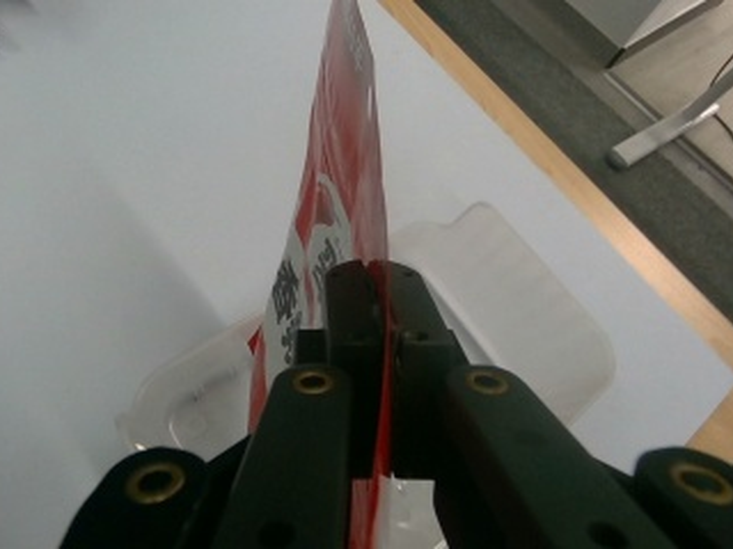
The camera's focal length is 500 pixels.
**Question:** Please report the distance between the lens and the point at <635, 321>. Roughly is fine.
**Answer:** I'd say 43 cm.

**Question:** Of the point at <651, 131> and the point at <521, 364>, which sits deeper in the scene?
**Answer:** The point at <651, 131> is further.

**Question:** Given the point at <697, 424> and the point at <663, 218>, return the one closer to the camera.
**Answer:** It's the point at <697, 424>.

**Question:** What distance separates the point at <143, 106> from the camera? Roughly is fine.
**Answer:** Maybe 39 cm.

